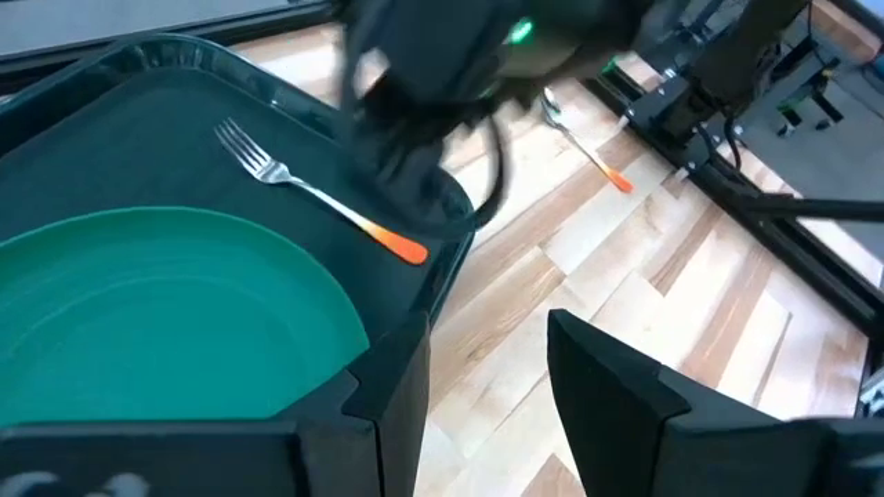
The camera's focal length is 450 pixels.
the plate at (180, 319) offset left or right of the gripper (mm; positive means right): -186
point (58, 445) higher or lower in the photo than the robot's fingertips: lower
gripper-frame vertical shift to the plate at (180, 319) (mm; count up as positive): -86
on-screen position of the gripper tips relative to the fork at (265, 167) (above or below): below
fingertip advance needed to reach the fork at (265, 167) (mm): 294
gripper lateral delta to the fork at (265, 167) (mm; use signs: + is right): -169
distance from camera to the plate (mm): 292
